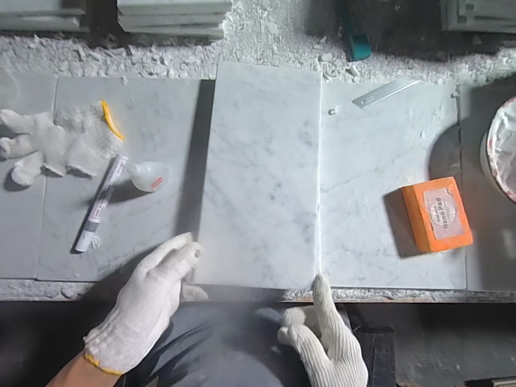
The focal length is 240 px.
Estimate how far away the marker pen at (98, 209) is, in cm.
33.5
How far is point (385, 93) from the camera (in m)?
0.36
